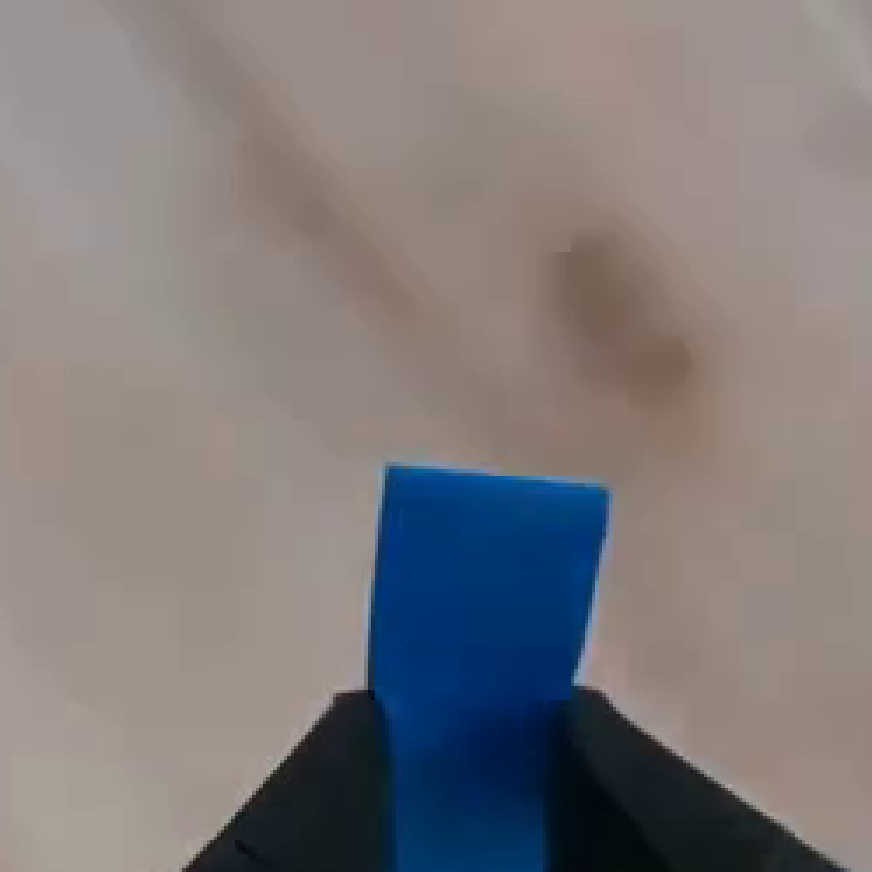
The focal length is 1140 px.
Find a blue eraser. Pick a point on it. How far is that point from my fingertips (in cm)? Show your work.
Where the fingertips would meet: at (476, 740), depth ~ 10.9 cm
Blue eraser: at (492, 541), depth ~ 9.5 cm
Forward = object depth - fingertip depth = 9.5 - 10.9 = -1.4 cm
Right of the fingertips ~ 0.0 cm
Down from the fingertips ~ -1.9 cm
Straight-line distance = sqrt(forward**2 + right**2 + down**2) = sqrt((-1.4)**2 + 0.0**2 + (-1.9)**2) = 2.4 cm
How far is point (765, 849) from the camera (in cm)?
7.3
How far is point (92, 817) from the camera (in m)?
0.21
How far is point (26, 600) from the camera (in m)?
0.20
